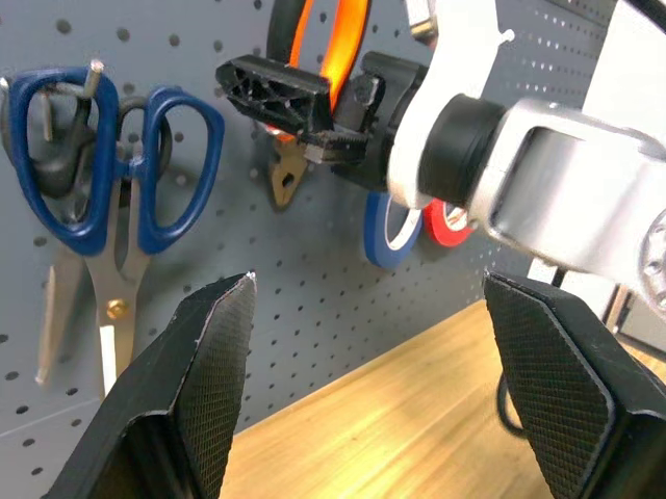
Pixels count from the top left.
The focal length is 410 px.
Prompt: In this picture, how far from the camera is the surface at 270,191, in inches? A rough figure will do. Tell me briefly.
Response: The distance from the camera to the surface at 270,191 is 12 in.

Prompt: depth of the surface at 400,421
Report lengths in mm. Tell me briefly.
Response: The surface at 400,421 is at a depth of 376 mm.

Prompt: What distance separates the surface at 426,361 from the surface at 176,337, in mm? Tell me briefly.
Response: The distance of the surface at 426,361 from the surface at 176,337 is about 423 mm.

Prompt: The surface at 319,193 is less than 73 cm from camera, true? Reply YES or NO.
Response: YES

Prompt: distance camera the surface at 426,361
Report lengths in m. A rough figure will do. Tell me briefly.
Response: The distance between the lens and the surface at 426,361 is 0.46 m.

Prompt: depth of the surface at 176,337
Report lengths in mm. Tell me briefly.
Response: The surface at 176,337 sits 71 mm from the camera.

